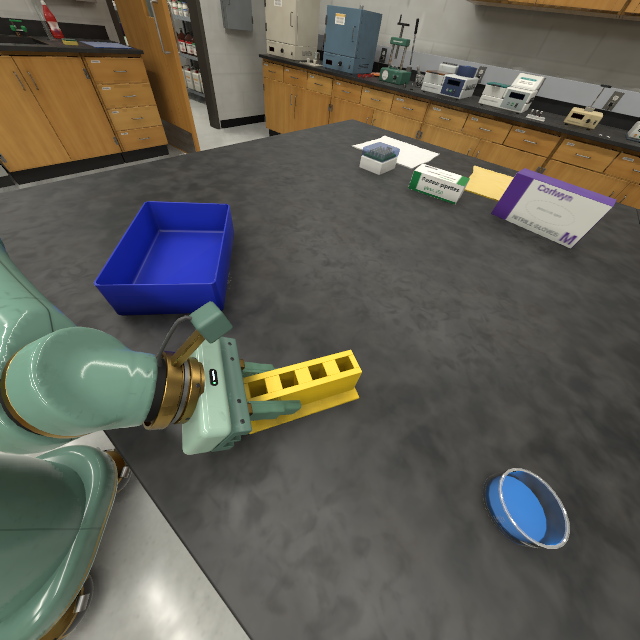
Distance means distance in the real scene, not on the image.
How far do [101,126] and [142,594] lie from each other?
3576 mm

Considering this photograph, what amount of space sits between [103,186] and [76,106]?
2.734 meters

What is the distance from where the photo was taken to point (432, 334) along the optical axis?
0.461 m

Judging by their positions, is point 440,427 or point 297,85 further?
point 297,85

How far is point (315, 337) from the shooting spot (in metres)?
0.430

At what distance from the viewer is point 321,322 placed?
0.453 m

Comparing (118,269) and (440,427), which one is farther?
(118,269)

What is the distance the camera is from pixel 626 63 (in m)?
2.082

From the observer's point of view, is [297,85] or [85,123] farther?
[297,85]

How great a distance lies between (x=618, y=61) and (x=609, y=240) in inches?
110.75

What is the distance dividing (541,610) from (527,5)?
3.682 m

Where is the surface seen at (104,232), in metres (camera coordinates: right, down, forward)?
(-0.476, -0.193, 0.555)

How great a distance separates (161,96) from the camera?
282.1 cm

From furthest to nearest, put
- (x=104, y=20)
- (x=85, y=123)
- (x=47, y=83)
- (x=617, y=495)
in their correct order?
1. (x=104, y=20)
2. (x=85, y=123)
3. (x=47, y=83)
4. (x=617, y=495)

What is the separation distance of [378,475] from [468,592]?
0.125m

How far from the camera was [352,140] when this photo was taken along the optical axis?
1191 mm

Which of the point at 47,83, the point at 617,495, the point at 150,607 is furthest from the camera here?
the point at 47,83

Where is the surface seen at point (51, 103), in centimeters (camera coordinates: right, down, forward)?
(-229.1, -184.7, 214.2)

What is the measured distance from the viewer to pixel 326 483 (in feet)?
0.970

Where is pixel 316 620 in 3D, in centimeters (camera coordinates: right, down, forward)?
(-0.3, 27.2, 22.7)

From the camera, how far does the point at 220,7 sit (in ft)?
10.341

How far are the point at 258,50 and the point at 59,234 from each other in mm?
5021

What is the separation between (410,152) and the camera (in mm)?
1150
